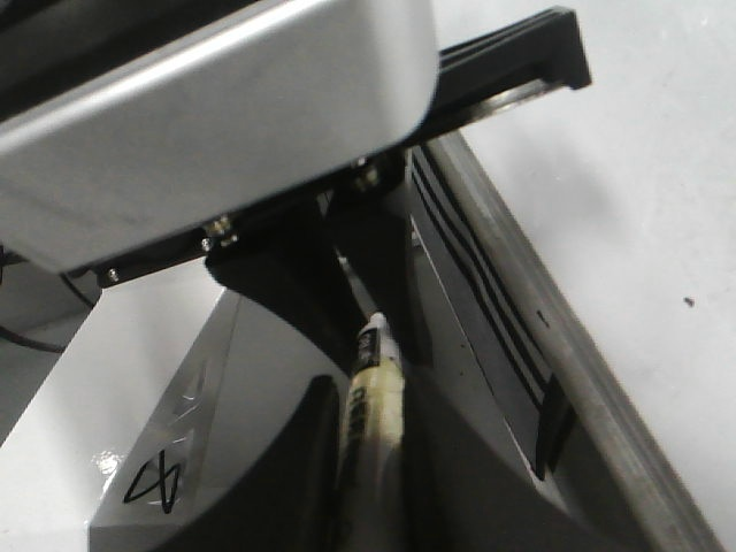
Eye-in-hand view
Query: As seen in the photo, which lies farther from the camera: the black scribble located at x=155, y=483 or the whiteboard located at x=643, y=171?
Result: The black scribble.
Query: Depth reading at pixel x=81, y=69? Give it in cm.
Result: 6.7 centimeters.
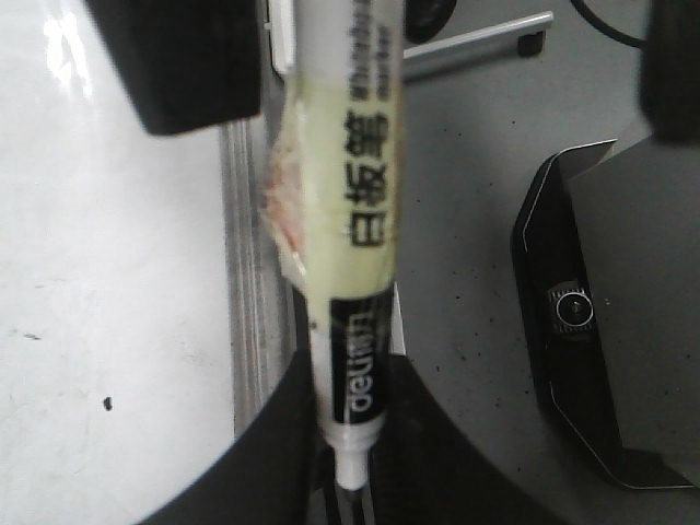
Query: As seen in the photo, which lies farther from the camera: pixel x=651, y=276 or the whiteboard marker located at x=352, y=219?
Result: Pixel x=651, y=276.
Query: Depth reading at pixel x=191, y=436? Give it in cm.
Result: 16.1 centimeters.
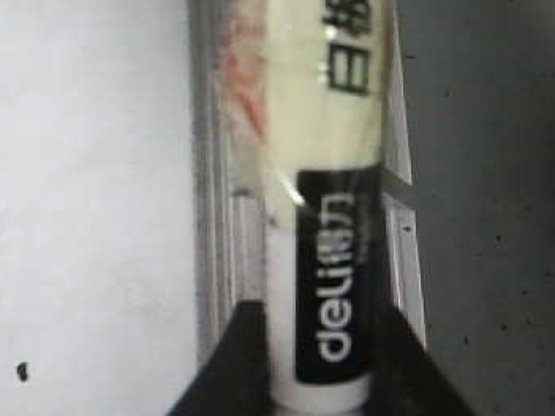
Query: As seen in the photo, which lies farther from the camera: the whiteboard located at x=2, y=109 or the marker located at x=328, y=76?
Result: The whiteboard.
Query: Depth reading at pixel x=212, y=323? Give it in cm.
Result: 18.5 centimeters.
